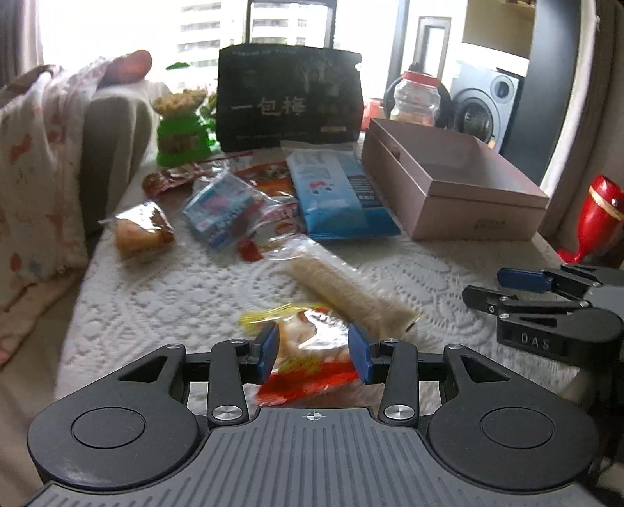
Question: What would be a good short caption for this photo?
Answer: A robot gripper hovers over a table scattered with snack packets.

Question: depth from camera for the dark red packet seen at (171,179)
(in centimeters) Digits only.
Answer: 29.7

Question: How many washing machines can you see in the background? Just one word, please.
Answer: One

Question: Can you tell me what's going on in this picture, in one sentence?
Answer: A robot gripper is reaching toward packaged snacks on a table with a white textured cover, with an open box, a black bag and a jar further back.

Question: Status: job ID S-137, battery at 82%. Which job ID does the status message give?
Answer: The job ID is S-137.

